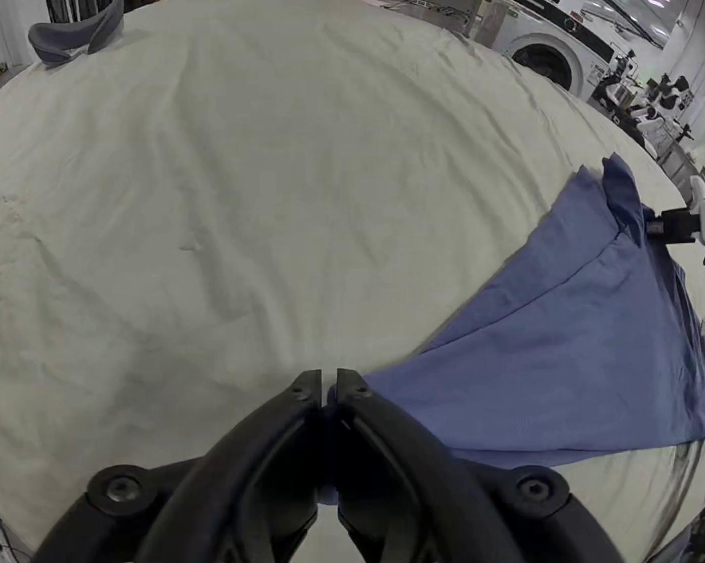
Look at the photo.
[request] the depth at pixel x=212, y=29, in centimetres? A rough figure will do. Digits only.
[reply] 27
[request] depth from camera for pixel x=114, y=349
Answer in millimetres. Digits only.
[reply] 110
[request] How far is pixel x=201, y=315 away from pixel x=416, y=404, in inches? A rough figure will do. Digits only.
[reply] 5
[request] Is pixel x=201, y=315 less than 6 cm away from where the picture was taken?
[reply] no
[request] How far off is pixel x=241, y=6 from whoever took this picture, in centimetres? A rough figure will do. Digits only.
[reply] 34
